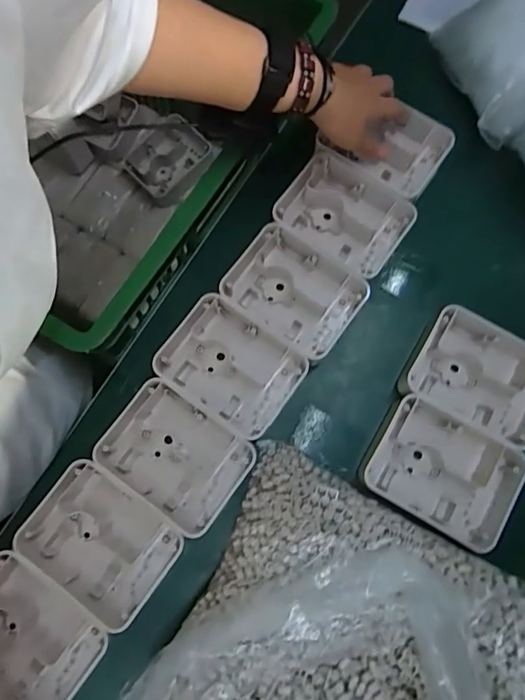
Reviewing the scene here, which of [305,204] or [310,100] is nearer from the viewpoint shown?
[310,100]

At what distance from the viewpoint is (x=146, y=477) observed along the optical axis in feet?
1.505

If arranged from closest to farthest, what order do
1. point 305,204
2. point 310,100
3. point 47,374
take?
point 310,100
point 47,374
point 305,204

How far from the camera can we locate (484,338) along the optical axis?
0.476 m

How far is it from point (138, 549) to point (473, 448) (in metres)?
0.342

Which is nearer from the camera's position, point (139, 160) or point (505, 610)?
point (505, 610)

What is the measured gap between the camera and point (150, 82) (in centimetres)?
34.8

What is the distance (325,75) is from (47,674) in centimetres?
57.7

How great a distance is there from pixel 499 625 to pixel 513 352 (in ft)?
0.834

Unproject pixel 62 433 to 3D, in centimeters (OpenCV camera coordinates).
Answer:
(-19.6, 8.2, 46.2)

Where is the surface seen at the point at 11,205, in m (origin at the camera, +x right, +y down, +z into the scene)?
(-0.139, -0.080, 0.260)

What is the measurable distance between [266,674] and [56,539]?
0.224 m

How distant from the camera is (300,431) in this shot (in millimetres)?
476

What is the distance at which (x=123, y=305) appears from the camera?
43.4 centimetres

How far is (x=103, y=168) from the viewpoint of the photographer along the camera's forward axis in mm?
817

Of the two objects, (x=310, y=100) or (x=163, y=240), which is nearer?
(x=310, y=100)

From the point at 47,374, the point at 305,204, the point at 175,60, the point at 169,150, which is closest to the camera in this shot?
the point at 175,60

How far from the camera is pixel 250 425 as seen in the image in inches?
18.57

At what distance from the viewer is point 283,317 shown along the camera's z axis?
503 millimetres

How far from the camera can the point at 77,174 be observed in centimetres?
81.7

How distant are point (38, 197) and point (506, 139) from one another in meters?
0.476

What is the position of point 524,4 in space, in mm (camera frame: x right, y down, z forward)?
(265, -351, 477)

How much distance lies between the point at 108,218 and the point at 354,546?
0.658 meters
